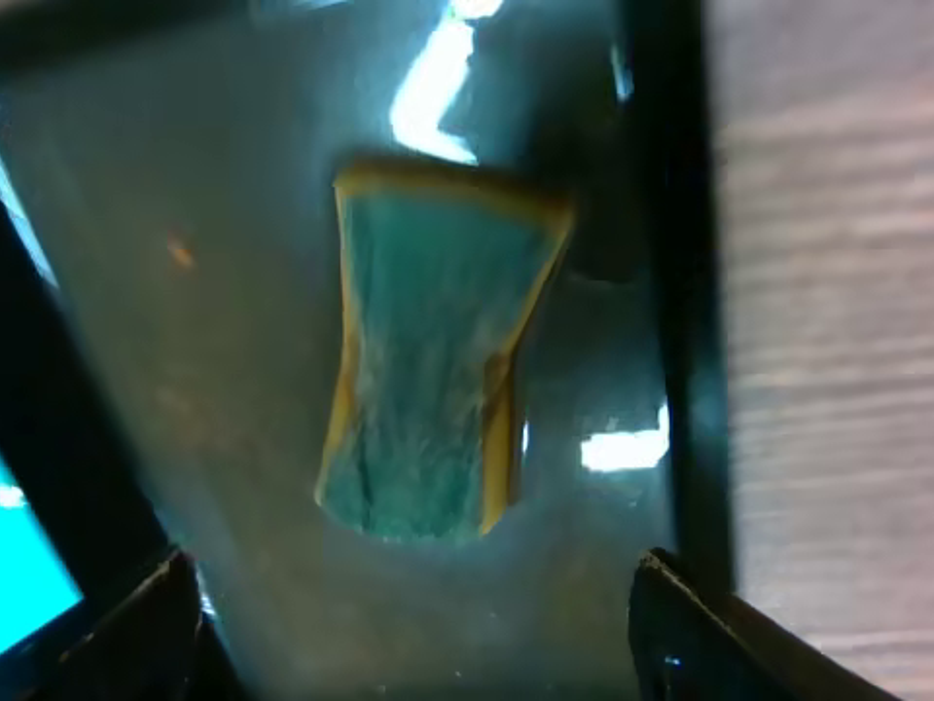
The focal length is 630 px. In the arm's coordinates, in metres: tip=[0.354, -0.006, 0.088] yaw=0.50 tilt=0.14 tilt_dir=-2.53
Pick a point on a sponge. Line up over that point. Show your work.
Sponge: at (427, 351)
Spot straight below the gripper: (451, 373)
Gap right in the picture ≈ -0.006 m
Gap up in the picture ≈ 0.006 m
Picture right, in the arm's axes = (cos(yaw), sin(yaw)) = (cos(0.50), sin(0.50)) = (0.878, 0.479)
Picture up, in the arm's axes = (-sin(yaw), cos(yaw)) = (-0.479, 0.878)
Move = gap right × picture right + gap up × picture up = -0.006 × (0.878, 0.479) + 0.006 × (-0.479, 0.878) = (-0.008, 0.002) m
Target = tip + move = (0.354, -0.006) + (-0.008, 0.002) = (0.346, -0.004) m
Length of the move = √((-0.008)² + 0.002²) = 0.008 m
Lined up already (within 0.02 m)? 0.008 < 0.02, so yes
